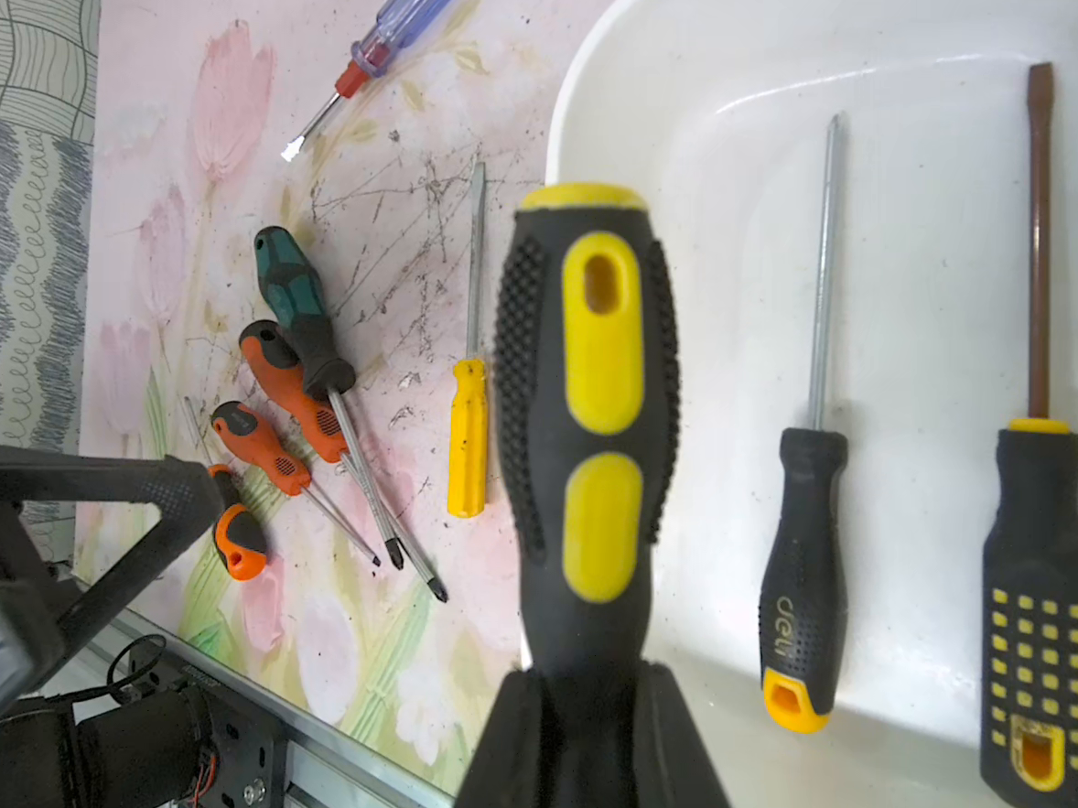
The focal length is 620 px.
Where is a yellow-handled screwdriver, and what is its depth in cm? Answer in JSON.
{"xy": [469, 417], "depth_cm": 28.9}
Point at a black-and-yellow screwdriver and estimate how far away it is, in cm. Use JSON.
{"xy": [1042, 577], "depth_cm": 16.0}
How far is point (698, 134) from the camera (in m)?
0.241
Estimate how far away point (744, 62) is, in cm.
21.8
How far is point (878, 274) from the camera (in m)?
0.206
